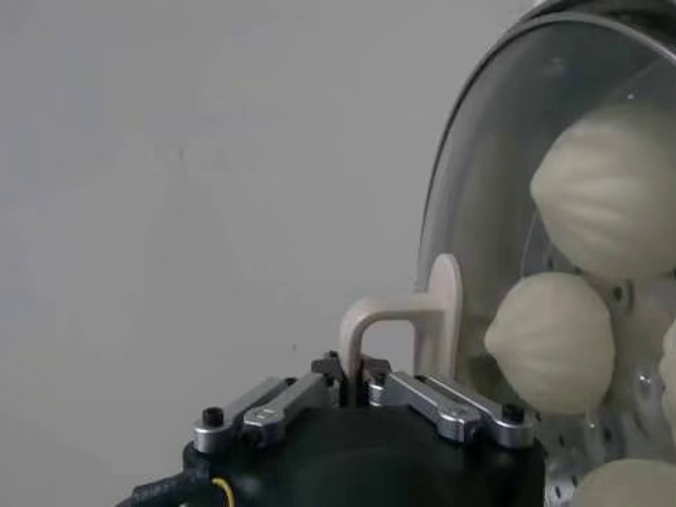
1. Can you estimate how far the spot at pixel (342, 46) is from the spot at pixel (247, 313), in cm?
Straight line: 32.5 centimeters.
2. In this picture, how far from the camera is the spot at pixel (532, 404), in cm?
Somewhere near 25.0 centimeters.
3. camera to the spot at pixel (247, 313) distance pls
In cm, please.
Estimated at 52.7 centimeters.
